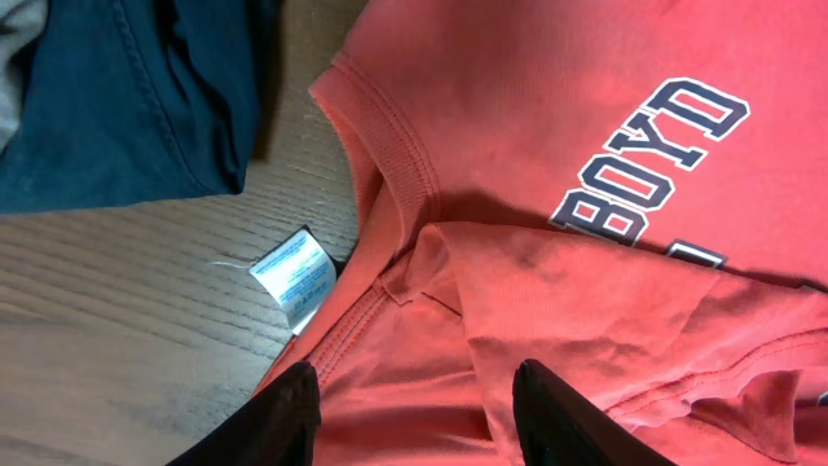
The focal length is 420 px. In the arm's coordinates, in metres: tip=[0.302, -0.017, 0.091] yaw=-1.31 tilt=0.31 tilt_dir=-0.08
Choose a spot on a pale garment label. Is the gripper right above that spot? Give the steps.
Pale garment label: at (294, 272)
Spot straight below the gripper: (394, 280)
Gap right in the image ≈ -0.045 m
Gap up in the image ≈ -0.001 m
Image right, in the arm's axes = (cos(yaw), sin(yaw)) = (cos(-1.31), sin(-1.31)) = (0.258, -0.966)
Image up, in the arm's axes = (-sin(yaw), cos(yaw)) = (0.966, 0.258)
Move = gap right * image right + gap up * image up = -0.045 * (0.258, -0.966) + (-0.001) * (0.966, 0.258) = (-0.013, 0.043) m
Goal = tip + move = (0.302, -0.017) + (-0.013, 0.043) = (0.289, 0.026) m
Length of the move = sqrt((-0.013)^2 + 0.043^2) = 0.045 m
Lined up (within 0.02 m)? 0.045 >= 0.02, so no
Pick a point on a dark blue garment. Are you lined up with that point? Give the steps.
Dark blue garment: at (139, 122)
Spot straight below the gripper: (394, 280)
Gap right in the image ≈ -0.086 m
Gap up in the image ≈ 0.062 m
Image right, in the arm's axes = (cos(yaw), sin(yaw)) = (cos(-1.31), sin(-1.31)) = (0.258, -0.966)
Image up, in the arm's axes = (-sin(yaw), cos(yaw)) = (0.966, 0.258)
Move = gap right * image right + gap up * image up = -0.086 * (0.258, -0.966) + 0.062 * (0.966, 0.258) = (0.038, 0.099) m
Goal = tip + move = (0.302, -0.017) + (0.038, 0.099) = (0.340, 0.082) m
Length of the move = sqrt(0.038^2 + 0.099^2) = 0.106 m
Lined up (within 0.02 m)? 0.106 >= 0.02, so no
